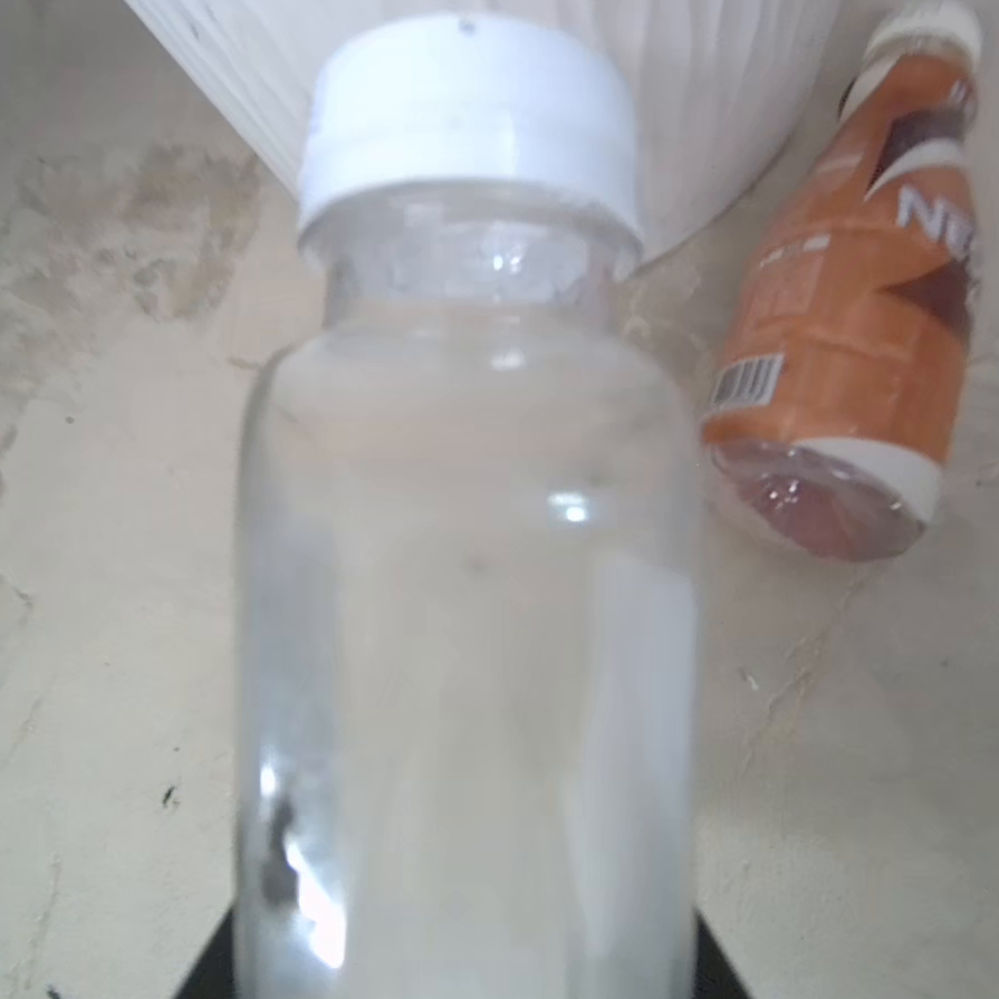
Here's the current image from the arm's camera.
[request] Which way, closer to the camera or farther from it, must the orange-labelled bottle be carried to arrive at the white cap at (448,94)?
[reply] Closer.
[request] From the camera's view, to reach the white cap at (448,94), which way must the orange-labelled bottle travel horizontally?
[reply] Left.
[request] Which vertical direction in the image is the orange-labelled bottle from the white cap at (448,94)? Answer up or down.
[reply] Down.
